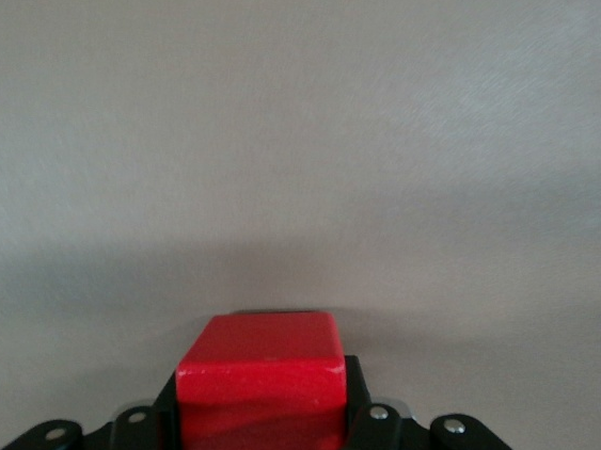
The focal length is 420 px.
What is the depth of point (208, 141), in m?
0.169
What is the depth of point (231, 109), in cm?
16.8
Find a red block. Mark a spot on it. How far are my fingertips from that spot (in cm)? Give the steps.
Where the fingertips would meet: at (271, 376), depth: about 16.4 cm
Red block: at (262, 378), depth: about 12.1 cm
Forward = object depth - fingertip depth = 12.1 - 16.4 = -4.3 cm
Right of the fingertips: about 0.0 cm
Down from the fingertips: about -1.6 cm
Straight-line distance = sqrt(forward^2 + right^2 + down^2) = sqrt((-4.3)^2 + 0.0^2 + (-1.6)^2) = 4.6 cm
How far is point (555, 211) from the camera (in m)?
0.168
